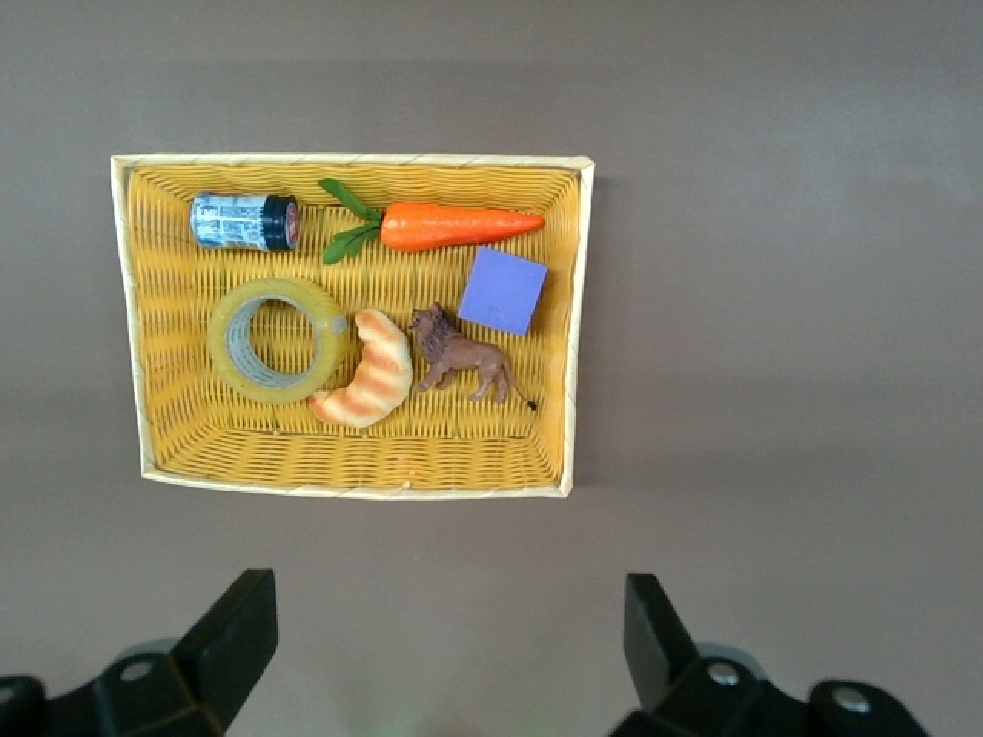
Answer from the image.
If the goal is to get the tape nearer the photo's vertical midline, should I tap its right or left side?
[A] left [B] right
A

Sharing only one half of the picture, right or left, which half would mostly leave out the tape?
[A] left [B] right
B

